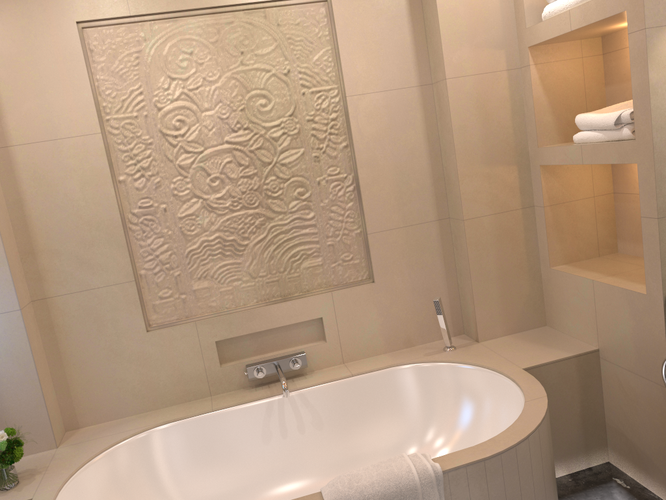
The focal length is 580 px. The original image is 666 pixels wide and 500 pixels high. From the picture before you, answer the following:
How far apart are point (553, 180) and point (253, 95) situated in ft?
4.67

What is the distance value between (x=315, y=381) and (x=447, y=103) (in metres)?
1.40

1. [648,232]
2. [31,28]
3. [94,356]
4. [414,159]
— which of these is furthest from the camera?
[414,159]

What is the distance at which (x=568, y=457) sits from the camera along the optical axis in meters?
2.52

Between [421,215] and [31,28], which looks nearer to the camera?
[31,28]

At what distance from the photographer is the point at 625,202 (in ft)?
8.81

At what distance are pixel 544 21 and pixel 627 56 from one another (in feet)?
1.38

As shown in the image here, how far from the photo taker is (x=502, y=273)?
2.76 metres

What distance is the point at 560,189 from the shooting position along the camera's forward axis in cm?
268

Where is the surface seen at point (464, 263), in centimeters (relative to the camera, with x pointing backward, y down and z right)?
(-276, 6, 63)

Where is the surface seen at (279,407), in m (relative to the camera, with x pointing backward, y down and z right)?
(-2.56, 0.70, -0.24)

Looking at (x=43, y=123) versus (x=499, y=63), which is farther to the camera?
(x=499, y=63)

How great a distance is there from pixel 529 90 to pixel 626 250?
897 millimetres

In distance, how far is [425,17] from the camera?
2639mm

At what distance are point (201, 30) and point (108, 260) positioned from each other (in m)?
1.06

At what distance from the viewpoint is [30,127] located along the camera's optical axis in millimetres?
2342

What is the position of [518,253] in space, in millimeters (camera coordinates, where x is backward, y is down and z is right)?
(-2762, 17, 889)

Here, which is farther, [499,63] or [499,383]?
[499,63]

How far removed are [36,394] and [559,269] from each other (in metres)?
2.33

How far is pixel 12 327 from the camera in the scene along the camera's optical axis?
2.29 metres

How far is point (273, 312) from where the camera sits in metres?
2.68

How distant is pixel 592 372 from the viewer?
2.49m

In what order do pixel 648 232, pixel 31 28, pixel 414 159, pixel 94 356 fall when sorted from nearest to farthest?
pixel 648 232
pixel 31 28
pixel 94 356
pixel 414 159
